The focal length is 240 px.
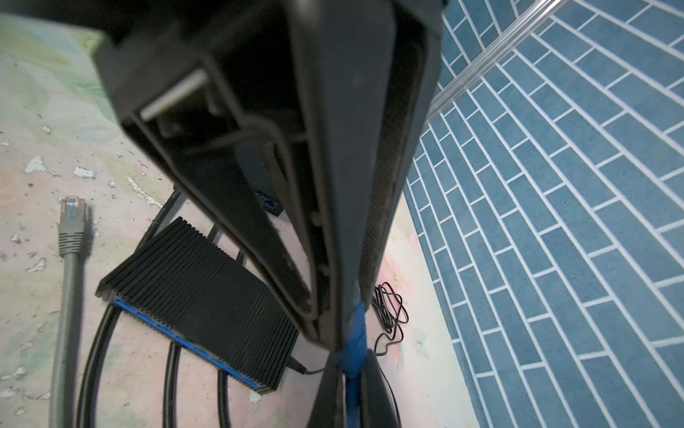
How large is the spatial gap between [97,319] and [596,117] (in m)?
0.728

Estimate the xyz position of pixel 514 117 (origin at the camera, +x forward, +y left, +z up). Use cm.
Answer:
(55.2, -39.6, 20.6)

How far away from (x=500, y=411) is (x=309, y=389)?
0.384 meters

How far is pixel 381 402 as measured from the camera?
66 millimetres

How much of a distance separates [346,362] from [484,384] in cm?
50.6

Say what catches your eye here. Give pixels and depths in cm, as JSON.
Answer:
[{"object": "switch", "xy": [207, 297], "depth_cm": 19.1}, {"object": "grey plug", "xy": [73, 218], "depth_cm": 18.0}]

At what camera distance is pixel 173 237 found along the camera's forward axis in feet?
0.634

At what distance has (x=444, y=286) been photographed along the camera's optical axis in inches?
21.60

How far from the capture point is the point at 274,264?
2.72 inches

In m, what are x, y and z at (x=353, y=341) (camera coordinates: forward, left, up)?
(0.078, -0.004, -0.039)

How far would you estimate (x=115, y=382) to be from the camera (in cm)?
15.8

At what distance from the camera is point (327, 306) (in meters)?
0.065

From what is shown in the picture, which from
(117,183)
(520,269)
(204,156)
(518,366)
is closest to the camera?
(204,156)

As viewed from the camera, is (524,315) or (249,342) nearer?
(249,342)

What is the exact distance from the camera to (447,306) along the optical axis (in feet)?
1.739

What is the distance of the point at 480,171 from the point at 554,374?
0.393 metres

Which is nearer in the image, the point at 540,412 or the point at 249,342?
the point at 249,342

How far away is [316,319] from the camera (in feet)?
0.228
